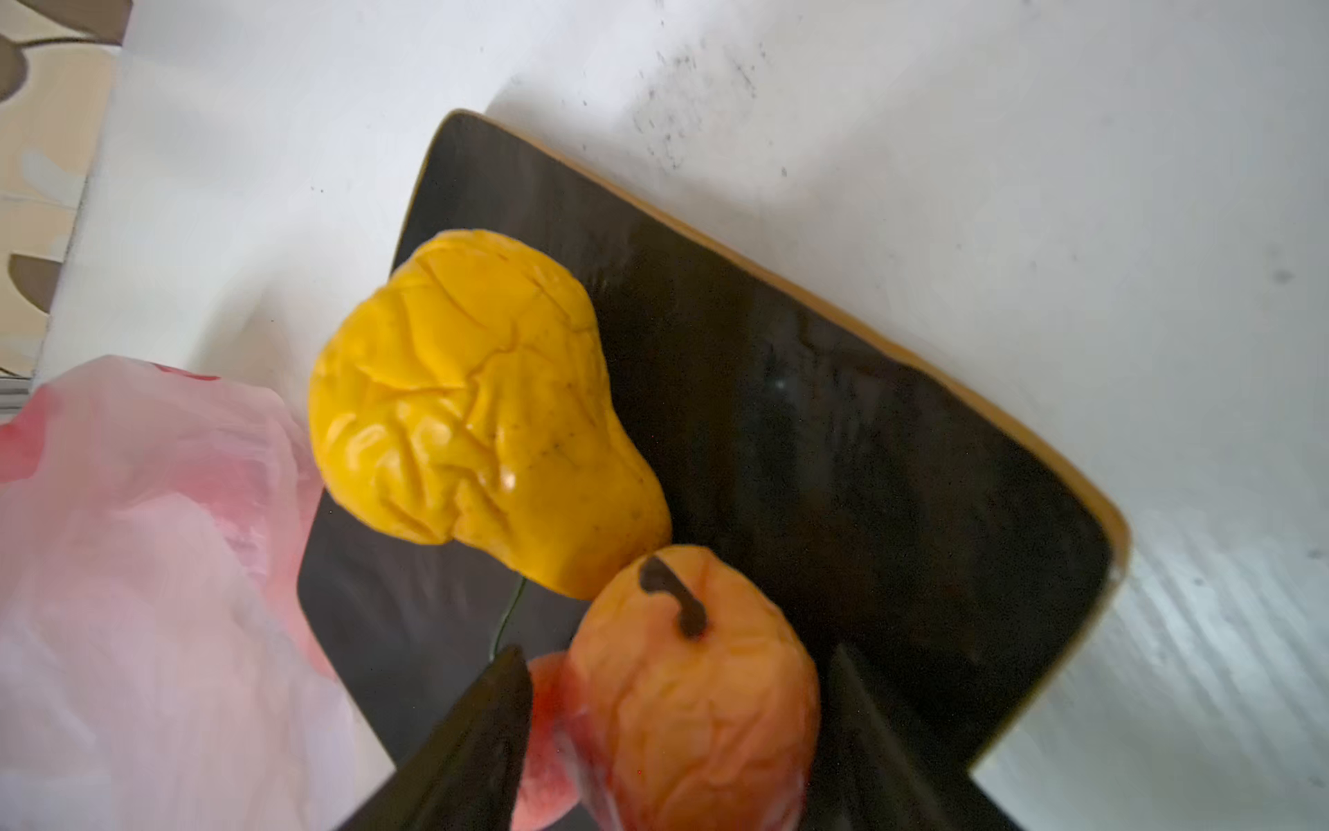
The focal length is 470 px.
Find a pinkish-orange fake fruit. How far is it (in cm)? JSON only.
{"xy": [689, 673], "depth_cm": 7.7}
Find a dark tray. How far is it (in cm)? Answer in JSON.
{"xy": [929, 543], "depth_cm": 8.6}
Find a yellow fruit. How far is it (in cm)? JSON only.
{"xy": [473, 442], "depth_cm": 8.0}
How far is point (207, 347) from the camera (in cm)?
29.1
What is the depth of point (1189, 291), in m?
0.079
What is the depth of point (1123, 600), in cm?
8.4
